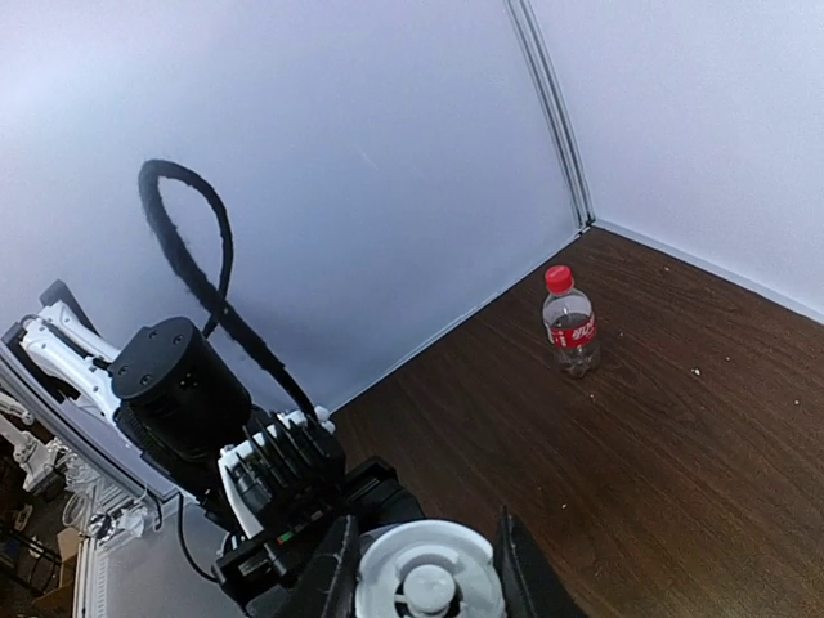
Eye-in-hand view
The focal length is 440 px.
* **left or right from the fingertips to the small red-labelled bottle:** Right.
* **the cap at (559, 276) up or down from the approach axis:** Down.
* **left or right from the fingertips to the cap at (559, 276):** Right.
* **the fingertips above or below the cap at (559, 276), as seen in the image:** Below.
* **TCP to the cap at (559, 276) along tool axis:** 384 millimetres.
